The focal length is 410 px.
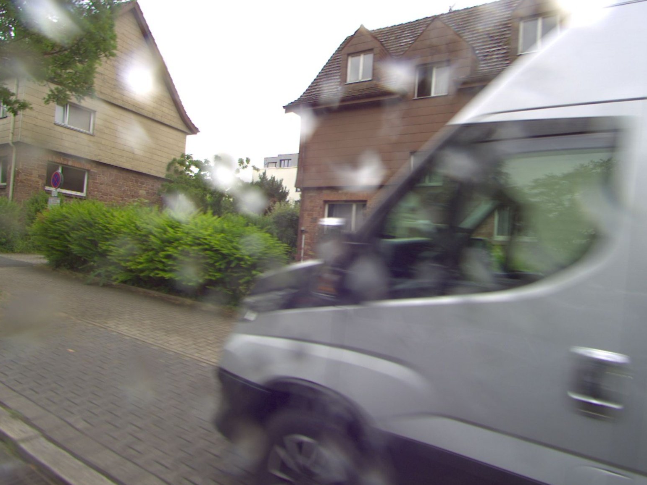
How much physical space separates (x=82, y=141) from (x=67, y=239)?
11017mm

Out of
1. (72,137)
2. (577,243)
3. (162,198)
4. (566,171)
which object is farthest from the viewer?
(162,198)

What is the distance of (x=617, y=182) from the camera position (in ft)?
4.66

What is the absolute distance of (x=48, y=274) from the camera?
9.98 metres

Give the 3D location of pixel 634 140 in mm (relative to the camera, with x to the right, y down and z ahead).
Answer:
(1020, -322, 1369)

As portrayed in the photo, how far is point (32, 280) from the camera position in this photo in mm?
8926

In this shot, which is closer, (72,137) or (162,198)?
(72,137)

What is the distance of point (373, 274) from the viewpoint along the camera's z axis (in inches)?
70.8

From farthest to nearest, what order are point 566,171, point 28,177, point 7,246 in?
point 28,177 > point 7,246 > point 566,171

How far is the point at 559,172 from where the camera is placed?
160 cm

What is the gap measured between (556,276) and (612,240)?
0.26 meters

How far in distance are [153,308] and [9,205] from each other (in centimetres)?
1064

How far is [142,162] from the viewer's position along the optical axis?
2127 cm

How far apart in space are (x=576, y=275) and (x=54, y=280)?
10385mm

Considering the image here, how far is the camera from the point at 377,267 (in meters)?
1.83

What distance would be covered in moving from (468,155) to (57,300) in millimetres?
7691

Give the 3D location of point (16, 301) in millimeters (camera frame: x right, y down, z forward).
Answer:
(-4864, 908, 6539)

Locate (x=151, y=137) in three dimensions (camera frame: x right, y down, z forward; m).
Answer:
(-8.90, -5.22, 21.70)

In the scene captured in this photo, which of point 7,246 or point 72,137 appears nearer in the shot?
point 7,246

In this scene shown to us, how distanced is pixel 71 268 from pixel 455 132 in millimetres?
11640

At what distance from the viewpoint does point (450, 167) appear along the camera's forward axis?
1697mm

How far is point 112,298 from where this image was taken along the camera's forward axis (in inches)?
306

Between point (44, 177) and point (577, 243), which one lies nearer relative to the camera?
point (577, 243)
